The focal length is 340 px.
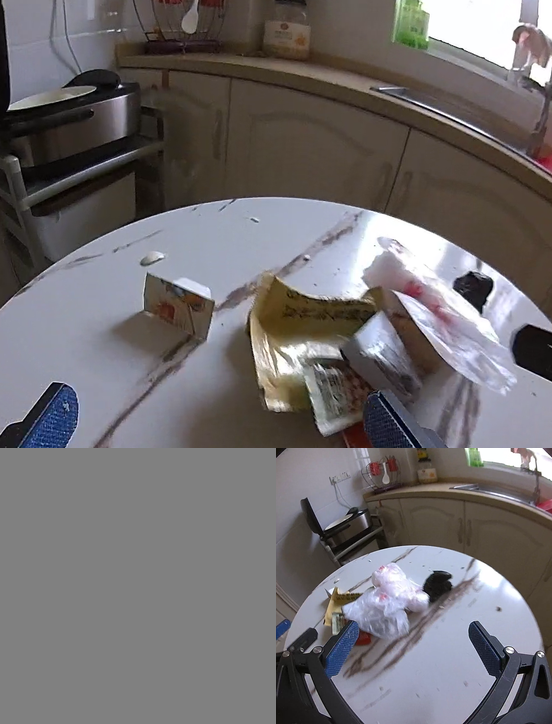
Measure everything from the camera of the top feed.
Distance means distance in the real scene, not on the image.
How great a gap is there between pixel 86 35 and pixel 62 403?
114.2cm

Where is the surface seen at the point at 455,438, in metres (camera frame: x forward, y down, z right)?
(0.194, 0.141, 0.136)

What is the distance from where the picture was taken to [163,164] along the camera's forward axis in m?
1.02

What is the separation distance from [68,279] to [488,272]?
1.506 ft

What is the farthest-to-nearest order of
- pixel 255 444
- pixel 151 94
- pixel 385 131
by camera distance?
pixel 151 94
pixel 385 131
pixel 255 444

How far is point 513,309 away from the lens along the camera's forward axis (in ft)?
1.09

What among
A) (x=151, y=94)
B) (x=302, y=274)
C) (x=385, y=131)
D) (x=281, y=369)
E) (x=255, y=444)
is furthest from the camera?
(x=151, y=94)

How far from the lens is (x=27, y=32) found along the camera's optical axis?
0.70 m

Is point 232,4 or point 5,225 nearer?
point 5,225

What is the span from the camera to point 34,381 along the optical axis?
176mm

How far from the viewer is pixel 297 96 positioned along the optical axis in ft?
2.62

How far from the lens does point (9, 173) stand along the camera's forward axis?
0.62 m

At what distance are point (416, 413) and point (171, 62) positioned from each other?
1023 millimetres

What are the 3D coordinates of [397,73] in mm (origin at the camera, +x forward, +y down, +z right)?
(1156, -558, 454)

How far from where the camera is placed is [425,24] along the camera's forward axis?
41.24 inches

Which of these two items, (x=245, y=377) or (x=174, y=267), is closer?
(x=245, y=377)

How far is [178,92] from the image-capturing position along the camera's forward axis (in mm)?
963

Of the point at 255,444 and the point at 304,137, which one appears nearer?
the point at 255,444

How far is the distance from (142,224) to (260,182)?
24.43 inches

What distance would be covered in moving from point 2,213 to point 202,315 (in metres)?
0.92

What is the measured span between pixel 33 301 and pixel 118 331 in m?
0.09

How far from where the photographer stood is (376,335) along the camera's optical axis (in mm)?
201

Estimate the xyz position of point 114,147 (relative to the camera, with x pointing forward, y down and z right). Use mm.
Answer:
(823, -209, -397)
